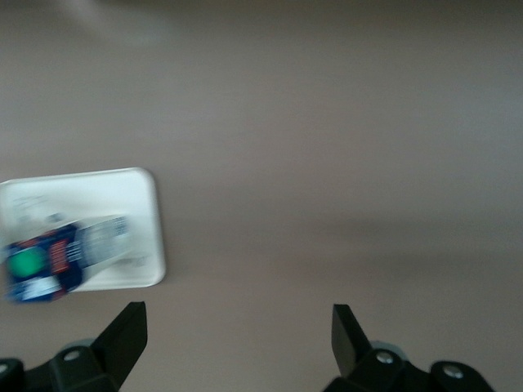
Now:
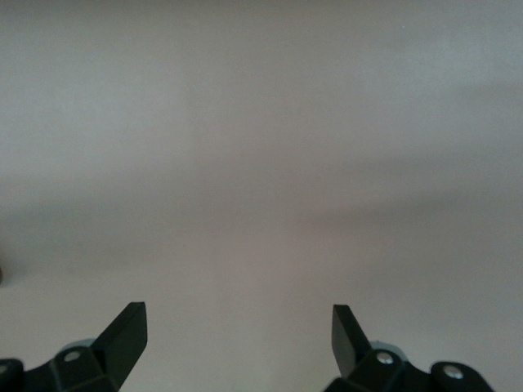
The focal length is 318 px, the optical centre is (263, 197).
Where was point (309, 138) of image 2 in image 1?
[506, 164]
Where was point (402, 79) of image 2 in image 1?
out of view
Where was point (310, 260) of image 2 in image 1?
[488, 292]
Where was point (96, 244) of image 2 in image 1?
[264, 249]
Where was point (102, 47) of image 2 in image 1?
[313, 60]
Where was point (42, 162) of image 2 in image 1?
[230, 161]
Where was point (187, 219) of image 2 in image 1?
[363, 234]
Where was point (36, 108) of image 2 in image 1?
[237, 110]
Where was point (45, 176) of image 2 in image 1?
[230, 176]
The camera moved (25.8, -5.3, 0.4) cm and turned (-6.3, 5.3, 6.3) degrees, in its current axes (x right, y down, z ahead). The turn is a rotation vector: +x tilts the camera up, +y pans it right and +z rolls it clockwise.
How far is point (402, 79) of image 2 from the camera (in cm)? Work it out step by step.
In image 1: out of view, so can't triangulate
Depth: about 50.6 cm
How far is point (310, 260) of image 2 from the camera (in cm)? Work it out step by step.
In image 1: (488, 292)
Lens distortion: small
With the camera's turn undone = (488, 292) rotated by (6.3, -5.3, -6.3) degrees = (449, 229)
Disparity in x = 449 - 310 = 139 px
Pixels from centre = 449 - 263 = 186 px
Depth = (focal length * move right - pixels from centre * move ahead) / disparity = (318 * 25.8 - 186 * 0.4) / 139 = (8204.4 - 74.4) / 139 = 8130 / 139 = 58.5 cm
